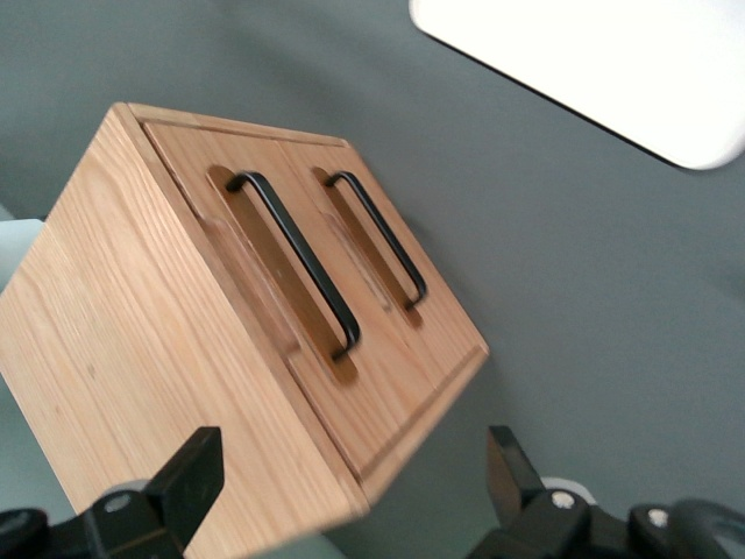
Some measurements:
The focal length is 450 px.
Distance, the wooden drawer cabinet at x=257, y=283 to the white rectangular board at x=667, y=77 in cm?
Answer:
42.4
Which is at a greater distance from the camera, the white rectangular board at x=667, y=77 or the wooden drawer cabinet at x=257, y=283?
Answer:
white rectangular board
